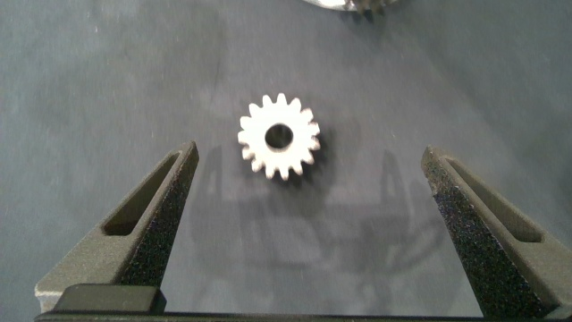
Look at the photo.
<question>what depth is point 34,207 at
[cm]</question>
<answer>16.9 centimeters</answer>
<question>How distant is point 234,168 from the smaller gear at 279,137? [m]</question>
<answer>0.034 meters</answer>
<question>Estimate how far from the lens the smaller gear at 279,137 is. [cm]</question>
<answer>16.3 centimeters</answer>
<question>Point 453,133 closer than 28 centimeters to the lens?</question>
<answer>yes</answer>
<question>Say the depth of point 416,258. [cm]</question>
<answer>18.7 centimeters</answer>
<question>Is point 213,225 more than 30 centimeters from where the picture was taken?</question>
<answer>no</answer>
